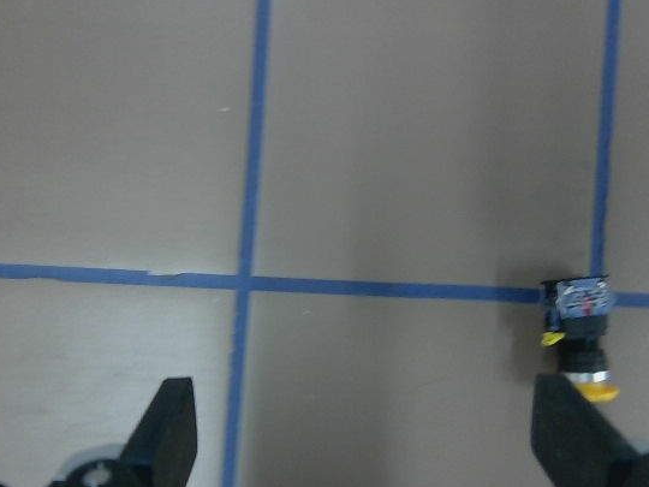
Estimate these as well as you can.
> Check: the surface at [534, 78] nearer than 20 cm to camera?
no
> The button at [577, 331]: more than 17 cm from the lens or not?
yes
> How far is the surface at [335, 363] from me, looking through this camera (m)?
around 0.376 m
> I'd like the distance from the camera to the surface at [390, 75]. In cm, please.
around 38.3 cm
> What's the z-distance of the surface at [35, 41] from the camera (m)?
around 0.375 m
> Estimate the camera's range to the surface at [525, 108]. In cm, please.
around 38.6 cm
